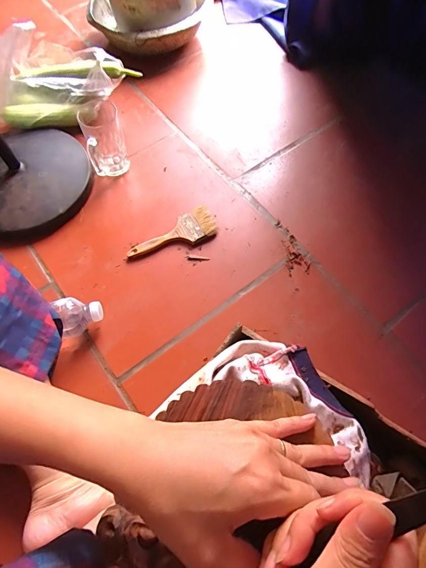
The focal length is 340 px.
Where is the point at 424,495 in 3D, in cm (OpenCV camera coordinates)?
(9.4, 9.4, 15.1)

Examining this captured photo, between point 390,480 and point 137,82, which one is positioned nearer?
point 390,480

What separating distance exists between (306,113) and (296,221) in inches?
12.33

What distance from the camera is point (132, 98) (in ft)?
2.717

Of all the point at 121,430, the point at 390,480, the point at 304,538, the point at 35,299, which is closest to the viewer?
the point at 304,538

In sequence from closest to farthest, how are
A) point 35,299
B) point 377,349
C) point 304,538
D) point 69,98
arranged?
point 304,538 < point 35,299 < point 377,349 < point 69,98

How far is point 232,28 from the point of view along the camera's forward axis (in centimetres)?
98.1

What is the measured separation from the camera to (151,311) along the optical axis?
593 millimetres

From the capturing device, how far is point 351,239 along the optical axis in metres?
0.667

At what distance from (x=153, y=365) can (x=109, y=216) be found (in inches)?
12.56

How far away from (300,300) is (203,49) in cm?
76.7

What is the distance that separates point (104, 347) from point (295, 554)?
0.447 m

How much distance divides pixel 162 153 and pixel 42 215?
0.954 feet

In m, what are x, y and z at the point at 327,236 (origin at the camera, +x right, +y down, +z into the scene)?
(0.223, -0.093, 0.662)

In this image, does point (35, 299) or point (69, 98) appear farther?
point (69, 98)

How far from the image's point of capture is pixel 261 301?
595 mm

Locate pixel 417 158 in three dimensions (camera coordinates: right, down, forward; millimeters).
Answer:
(482, -296, 797)

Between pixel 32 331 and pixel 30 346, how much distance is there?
22mm

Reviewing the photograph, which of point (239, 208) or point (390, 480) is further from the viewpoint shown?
point (239, 208)

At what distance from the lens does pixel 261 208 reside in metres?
0.692

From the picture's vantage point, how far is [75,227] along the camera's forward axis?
66.8 centimetres

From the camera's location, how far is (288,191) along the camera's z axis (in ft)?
2.330

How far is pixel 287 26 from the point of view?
89.9 centimetres
